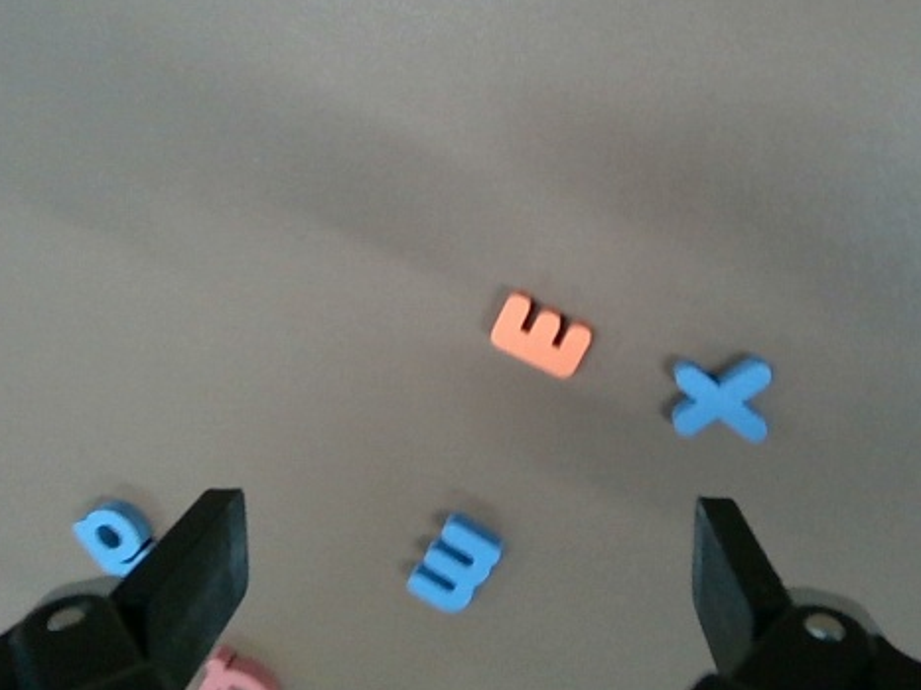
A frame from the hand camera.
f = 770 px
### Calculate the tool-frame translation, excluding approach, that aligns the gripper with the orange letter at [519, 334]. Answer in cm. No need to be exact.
To line the gripper up with the orange letter at [519, 334] in its own frame, it should move 1 cm to the right and 2 cm up.

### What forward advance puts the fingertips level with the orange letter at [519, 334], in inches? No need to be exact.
Roughly 4 in.

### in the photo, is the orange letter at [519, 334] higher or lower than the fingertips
In the photo, the orange letter at [519, 334] appears higher than the fingertips.

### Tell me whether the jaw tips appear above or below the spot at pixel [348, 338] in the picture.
The jaw tips appear below the spot at pixel [348, 338] in the picture.

